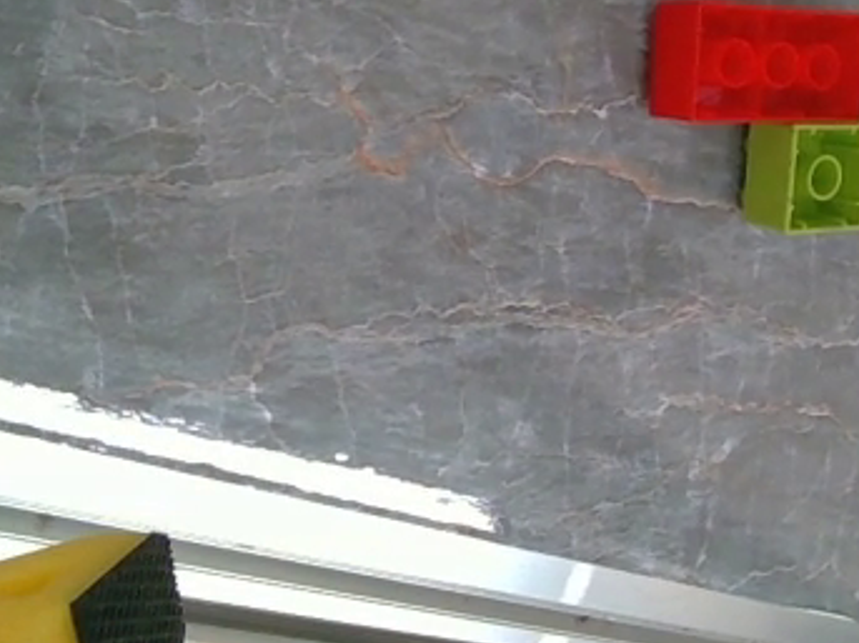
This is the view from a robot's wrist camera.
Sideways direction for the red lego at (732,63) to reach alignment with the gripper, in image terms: left.
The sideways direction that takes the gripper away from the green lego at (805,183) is left.
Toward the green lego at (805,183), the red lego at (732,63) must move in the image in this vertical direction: down.
